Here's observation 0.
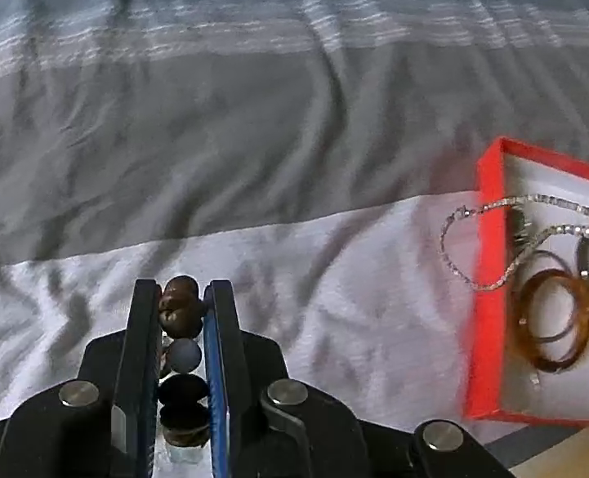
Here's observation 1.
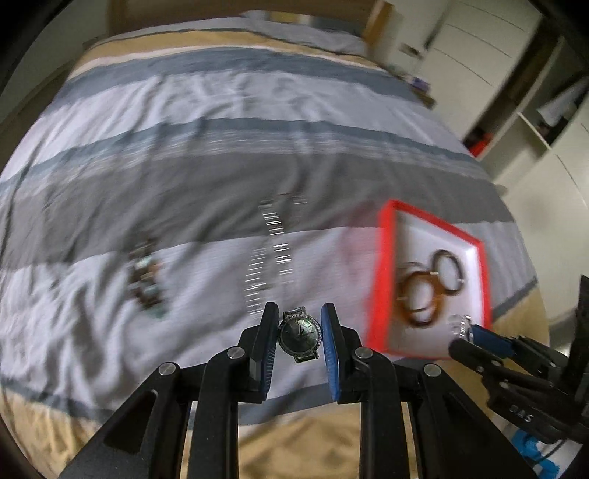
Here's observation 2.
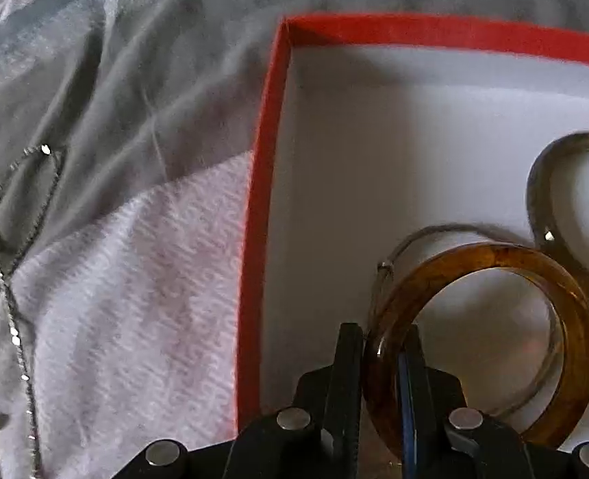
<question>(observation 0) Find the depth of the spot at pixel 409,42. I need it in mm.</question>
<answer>~437 mm</answer>
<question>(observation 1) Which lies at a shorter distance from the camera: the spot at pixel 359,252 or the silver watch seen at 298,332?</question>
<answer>the silver watch seen at 298,332</answer>
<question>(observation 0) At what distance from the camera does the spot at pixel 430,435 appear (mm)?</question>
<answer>~77 mm</answer>
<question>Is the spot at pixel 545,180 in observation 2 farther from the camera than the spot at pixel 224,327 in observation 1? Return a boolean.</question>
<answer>false</answer>
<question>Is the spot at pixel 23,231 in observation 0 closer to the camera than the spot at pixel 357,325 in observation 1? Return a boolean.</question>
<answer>false</answer>
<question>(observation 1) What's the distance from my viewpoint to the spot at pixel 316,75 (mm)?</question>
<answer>~583 mm</answer>
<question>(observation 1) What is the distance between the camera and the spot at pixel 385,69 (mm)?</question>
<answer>~1245 mm</answer>
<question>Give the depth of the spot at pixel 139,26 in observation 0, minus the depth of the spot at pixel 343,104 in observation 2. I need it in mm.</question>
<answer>205 mm</answer>
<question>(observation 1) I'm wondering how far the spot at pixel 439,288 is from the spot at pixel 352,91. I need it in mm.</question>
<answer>~627 mm</answer>
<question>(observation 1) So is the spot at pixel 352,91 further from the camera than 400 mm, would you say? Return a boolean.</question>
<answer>true</answer>
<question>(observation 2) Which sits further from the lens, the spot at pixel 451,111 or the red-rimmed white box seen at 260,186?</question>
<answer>the spot at pixel 451,111</answer>
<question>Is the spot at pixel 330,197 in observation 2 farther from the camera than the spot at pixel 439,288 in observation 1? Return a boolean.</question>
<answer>false</answer>
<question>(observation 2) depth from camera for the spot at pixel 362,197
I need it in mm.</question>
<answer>~153 mm</answer>
